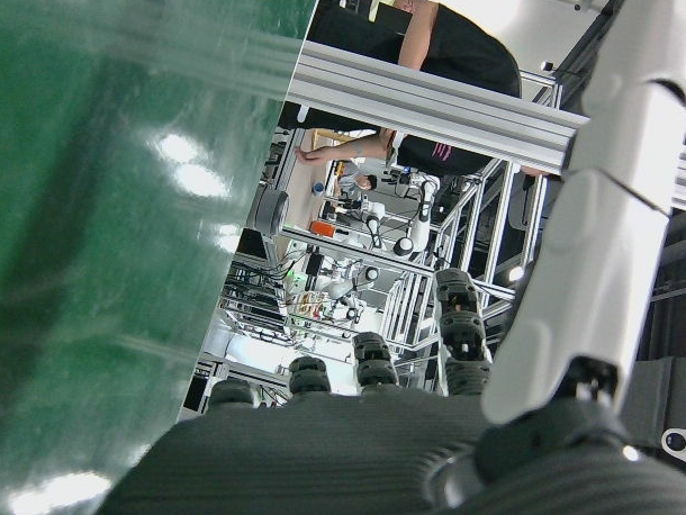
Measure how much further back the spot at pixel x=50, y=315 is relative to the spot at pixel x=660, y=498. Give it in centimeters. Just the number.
2.4
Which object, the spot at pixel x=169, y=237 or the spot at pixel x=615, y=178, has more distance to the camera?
spot at pixel x=169, y=237
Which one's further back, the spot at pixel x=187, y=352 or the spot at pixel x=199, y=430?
spot at pixel x=187, y=352
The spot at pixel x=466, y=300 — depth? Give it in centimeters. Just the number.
23.5
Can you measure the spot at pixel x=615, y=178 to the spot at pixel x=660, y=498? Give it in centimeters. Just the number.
6.9
